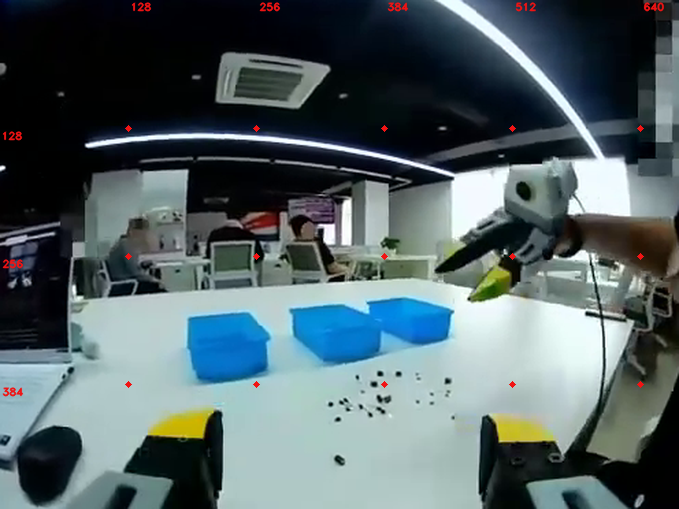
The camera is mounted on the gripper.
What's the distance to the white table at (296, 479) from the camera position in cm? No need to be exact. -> 17
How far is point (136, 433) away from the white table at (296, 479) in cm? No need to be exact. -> 18
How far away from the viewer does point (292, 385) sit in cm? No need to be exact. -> 35
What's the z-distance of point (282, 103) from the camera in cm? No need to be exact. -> 269
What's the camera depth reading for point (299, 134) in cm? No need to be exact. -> 382
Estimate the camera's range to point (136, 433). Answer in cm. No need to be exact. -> 20
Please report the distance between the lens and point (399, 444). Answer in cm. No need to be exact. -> 22
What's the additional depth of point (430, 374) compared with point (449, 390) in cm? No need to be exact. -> 5
